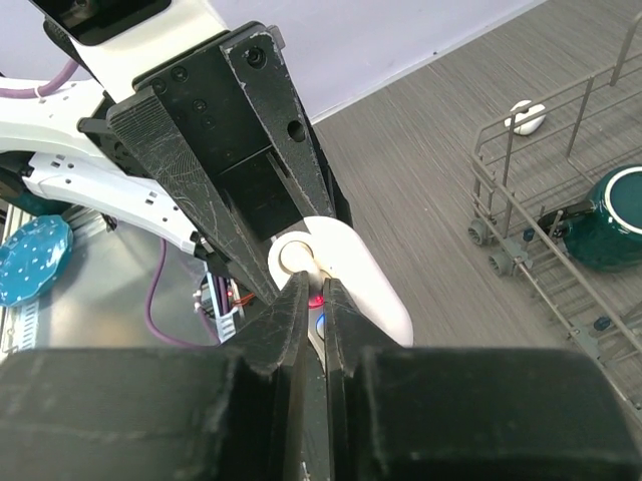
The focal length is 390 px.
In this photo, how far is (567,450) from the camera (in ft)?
0.097

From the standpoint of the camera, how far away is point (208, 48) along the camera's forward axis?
0.515 feet

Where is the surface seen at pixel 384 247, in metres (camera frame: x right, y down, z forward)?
(0.086, 0.010, 0.544)

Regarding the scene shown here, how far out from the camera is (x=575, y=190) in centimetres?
49.3

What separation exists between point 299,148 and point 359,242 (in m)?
0.048

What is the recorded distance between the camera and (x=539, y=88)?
1.926 feet

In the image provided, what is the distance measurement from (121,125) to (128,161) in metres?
0.164

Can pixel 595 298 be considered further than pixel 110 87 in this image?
Yes

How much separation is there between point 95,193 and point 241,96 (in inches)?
13.40

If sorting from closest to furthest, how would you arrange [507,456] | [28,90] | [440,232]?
[507,456]
[28,90]
[440,232]

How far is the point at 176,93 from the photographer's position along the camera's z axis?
16.2 centimetres

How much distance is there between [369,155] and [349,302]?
54.5 cm

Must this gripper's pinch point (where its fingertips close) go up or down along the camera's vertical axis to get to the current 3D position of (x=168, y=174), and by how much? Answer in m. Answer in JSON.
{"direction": "up", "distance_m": 0.044}

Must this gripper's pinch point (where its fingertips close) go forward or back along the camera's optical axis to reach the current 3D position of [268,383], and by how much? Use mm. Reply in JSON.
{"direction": "back", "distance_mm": 96}

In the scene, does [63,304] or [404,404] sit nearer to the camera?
[404,404]

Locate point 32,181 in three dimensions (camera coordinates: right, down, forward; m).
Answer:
(-0.308, -0.062, 0.413)

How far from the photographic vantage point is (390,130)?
643mm

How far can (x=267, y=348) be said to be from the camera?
3.11 inches

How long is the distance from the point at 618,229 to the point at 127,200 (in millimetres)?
494

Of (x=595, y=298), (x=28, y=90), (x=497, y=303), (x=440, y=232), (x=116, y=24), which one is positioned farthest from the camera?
(x=440, y=232)

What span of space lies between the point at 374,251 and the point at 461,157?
0.191m

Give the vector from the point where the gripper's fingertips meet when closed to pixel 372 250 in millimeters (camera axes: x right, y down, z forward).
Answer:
(73, -4, 399)

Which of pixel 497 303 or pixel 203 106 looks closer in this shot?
pixel 203 106

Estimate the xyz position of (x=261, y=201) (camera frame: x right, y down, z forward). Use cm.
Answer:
(-3.2, -2.0, 20.4)

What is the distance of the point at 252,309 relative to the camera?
0.557m

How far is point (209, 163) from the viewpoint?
184 mm

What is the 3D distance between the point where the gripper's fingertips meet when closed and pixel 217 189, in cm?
5.8
